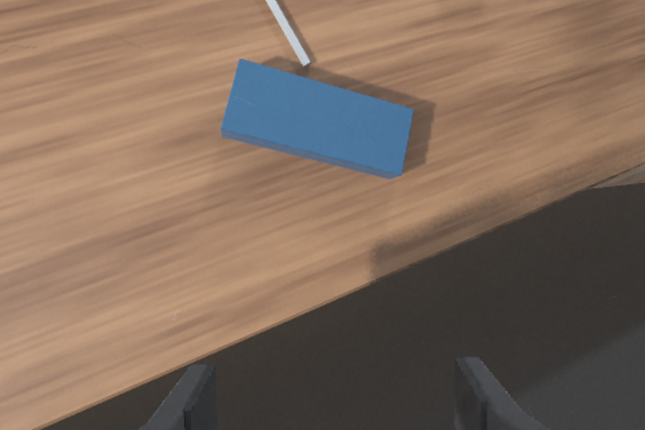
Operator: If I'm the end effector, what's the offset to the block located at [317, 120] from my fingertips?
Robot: left: 0.9 centimeters; up: 9.3 centimeters; forward: 8.4 centimeters
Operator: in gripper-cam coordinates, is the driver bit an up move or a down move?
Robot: up
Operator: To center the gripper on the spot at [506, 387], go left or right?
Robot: right
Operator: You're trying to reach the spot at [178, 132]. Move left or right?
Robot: left
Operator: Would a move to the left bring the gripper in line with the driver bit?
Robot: yes
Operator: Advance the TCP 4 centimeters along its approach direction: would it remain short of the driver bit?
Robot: yes
